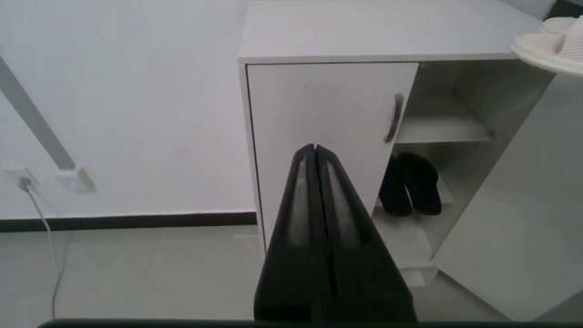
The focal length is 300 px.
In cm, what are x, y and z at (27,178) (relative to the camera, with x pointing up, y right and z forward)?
(-3.3, -79.5, 90.3)

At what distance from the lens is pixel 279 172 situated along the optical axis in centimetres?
53.4

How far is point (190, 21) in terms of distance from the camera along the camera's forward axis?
61.7 cm

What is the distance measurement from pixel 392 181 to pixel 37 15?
864mm

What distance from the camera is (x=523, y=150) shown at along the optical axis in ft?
1.76

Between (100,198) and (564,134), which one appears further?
(100,198)

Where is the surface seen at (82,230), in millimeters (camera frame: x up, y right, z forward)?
(-231, -753, 1081)

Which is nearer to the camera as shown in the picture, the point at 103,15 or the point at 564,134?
the point at 564,134

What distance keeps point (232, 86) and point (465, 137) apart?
1.709ft

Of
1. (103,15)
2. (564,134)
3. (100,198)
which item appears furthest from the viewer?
(100,198)

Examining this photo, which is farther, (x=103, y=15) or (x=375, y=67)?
(x=103, y=15)

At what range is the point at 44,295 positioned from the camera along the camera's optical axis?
36.77 inches

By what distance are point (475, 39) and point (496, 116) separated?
229 mm

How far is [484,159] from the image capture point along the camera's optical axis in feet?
2.09

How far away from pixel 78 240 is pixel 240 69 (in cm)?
103.1

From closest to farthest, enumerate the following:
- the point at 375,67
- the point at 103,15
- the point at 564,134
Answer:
1. the point at 375,67
2. the point at 564,134
3. the point at 103,15

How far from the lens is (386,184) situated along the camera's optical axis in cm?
77.7

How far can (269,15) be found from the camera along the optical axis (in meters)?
0.50

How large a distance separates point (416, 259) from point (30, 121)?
110.0 centimetres

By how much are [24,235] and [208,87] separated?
945 mm

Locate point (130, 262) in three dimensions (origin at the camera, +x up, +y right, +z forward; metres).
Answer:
(-0.321, -0.536, 1.003)

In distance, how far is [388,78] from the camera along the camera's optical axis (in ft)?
1.39

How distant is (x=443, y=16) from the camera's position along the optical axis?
1.690ft
